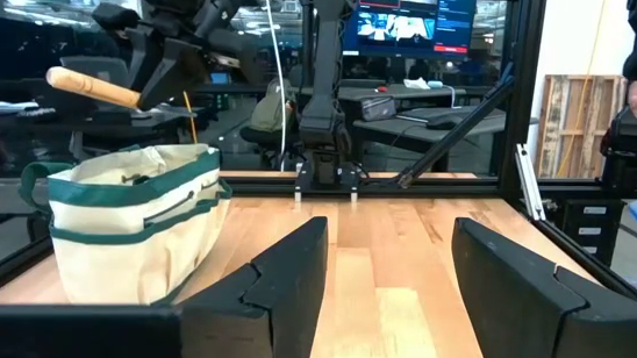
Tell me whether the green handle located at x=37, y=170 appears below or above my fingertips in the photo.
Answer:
above
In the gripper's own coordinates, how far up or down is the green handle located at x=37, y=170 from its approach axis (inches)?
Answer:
down: 2.8
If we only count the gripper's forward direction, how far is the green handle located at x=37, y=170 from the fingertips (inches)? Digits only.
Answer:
9.4
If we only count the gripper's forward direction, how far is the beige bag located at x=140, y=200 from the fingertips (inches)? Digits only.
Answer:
8.6
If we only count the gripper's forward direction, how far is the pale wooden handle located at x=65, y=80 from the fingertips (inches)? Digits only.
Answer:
8.2
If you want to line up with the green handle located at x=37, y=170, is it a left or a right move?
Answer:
left
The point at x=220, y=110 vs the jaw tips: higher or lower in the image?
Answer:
higher
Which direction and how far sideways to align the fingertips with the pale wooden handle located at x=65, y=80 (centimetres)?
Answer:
left: 24.3
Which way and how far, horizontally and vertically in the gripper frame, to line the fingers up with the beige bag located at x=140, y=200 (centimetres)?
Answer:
left: 21.0 / down: 9.2
